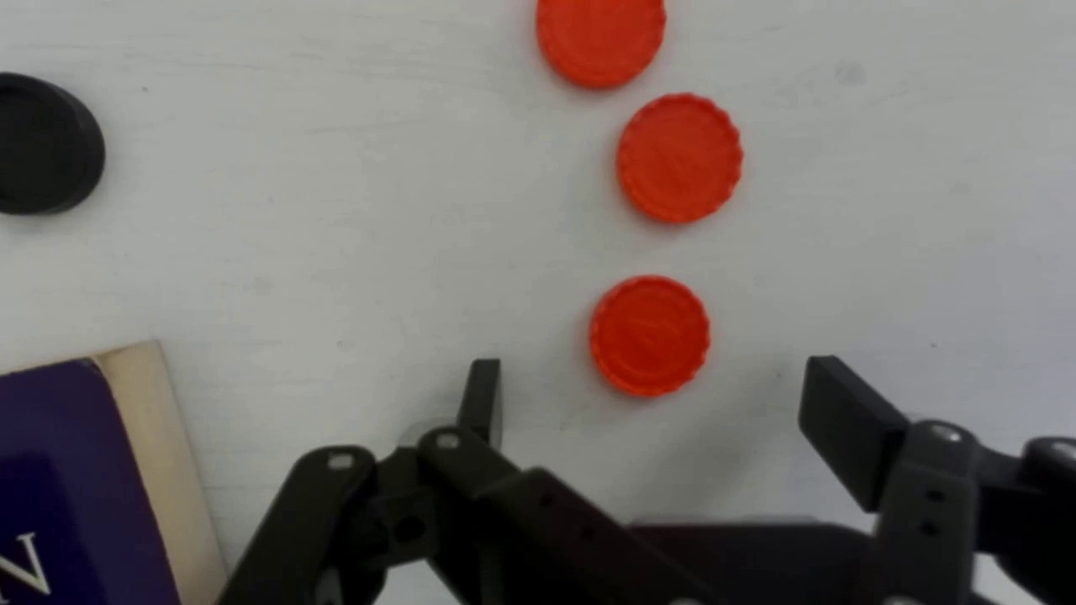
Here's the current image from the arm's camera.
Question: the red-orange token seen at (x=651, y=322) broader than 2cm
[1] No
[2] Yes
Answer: [2]

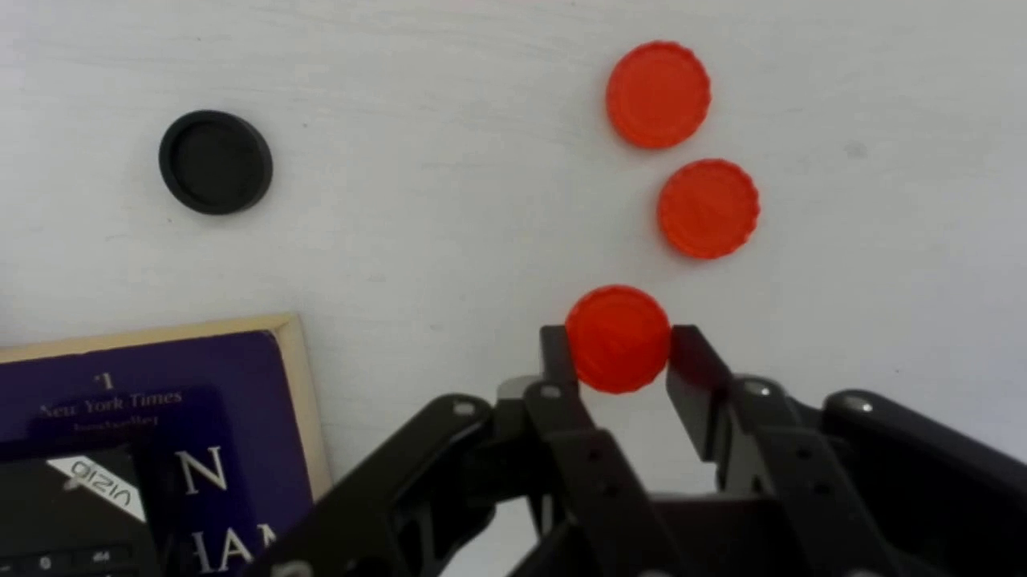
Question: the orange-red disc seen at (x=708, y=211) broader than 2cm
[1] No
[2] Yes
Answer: [2]

